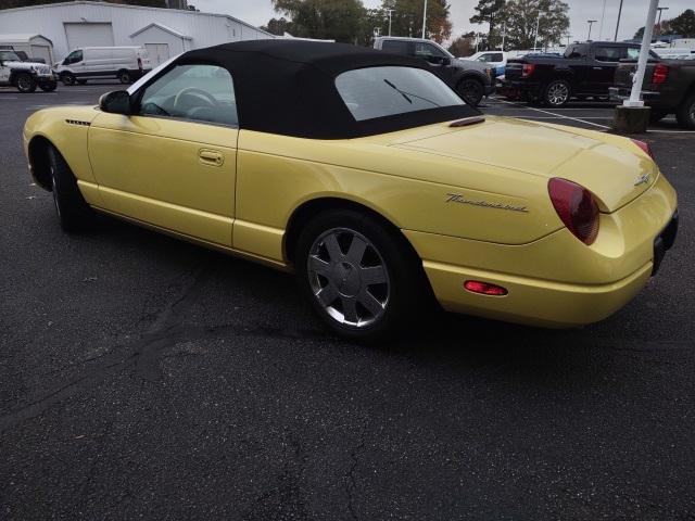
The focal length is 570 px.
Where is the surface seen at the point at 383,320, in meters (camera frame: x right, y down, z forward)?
(0.17, 0.28, 2.68)

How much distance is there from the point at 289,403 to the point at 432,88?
6.95 ft

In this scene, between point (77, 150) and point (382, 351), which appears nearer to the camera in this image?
point (382, 351)

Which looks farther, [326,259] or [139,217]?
[139,217]

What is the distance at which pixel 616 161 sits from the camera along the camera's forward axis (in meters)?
2.66

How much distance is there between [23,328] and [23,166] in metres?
5.50

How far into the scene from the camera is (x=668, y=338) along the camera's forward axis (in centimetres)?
289

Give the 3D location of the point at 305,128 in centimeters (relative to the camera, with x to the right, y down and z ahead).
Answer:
(-20, -64, 279)

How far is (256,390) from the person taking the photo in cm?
248

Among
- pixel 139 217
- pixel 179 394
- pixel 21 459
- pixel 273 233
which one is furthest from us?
pixel 139 217

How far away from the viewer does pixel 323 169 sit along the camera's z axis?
2.64 meters

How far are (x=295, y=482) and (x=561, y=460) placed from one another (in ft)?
3.11

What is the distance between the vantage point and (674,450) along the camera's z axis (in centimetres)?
208

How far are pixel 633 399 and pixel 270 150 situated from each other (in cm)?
198

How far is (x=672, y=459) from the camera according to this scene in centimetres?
204

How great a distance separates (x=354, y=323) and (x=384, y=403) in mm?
528

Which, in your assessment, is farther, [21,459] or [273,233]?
[273,233]

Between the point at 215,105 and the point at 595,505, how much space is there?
2.66m

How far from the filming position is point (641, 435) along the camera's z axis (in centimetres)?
217

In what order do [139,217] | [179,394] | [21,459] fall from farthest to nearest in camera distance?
[139,217]
[179,394]
[21,459]

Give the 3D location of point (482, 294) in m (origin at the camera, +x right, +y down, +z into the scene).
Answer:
(0.56, 0.14, 2.36)

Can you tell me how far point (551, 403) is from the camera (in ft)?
7.84

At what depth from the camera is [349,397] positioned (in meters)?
2.43
